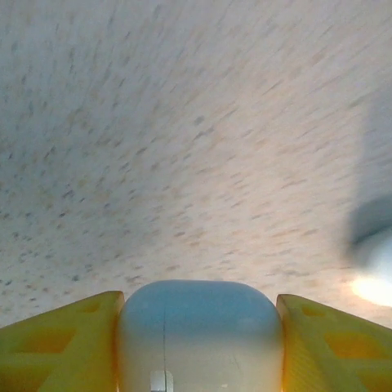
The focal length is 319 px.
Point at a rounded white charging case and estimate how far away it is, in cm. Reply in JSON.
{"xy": [198, 339], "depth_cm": 7.4}
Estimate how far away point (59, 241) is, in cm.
16.4
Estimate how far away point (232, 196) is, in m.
0.19
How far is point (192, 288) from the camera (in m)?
0.08
